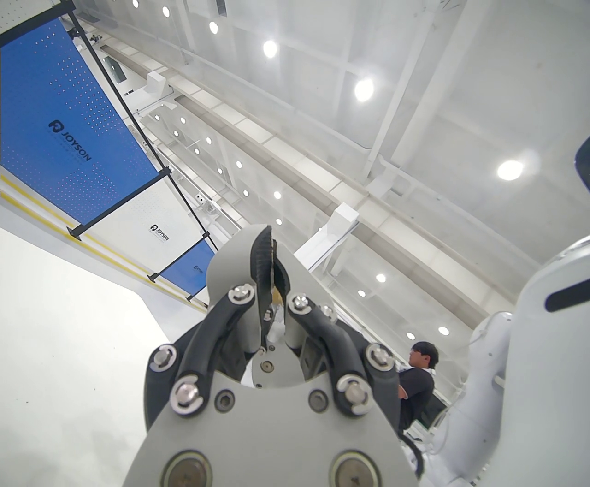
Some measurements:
<question>need distance pixel x=445, y=431 to pixel x=457, y=451
[A] 2.2 centimeters
[B] 3.7 centimeters</question>
<answer>B</answer>
<question>Who is nearer to the camera, pixel x=328, y=281 or pixel x=457, y=451?
[A] pixel x=457, y=451
[B] pixel x=328, y=281</question>
<answer>A</answer>
<question>How far away from the viewer does pixel x=504, y=341 sit?
[A] 39.9 centimeters
[B] 82.0 centimeters
[C] 117.6 centimeters
[D] 57.2 centimeters</question>
<answer>A</answer>
<question>How far is pixel x=484, y=431 from where the picture was taken?
[A] 64.6 centimeters
[B] 36.4 centimeters
[C] 20.6 centimeters</question>
<answer>B</answer>
<question>From where this photo was taken, how far away is pixel x=445, y=431?
[A] 40.9 centimeters
[B] 82.5 centimeters
[C] 20.2 centimeters</question>
<answer>A</answer>
<question>Measure pixel x=504, y=341 to pixel x=484, y=431, straight line.
[A] 17.3 centimeters
[B] 10.2 centimeters</question>
<answer>A</answer>
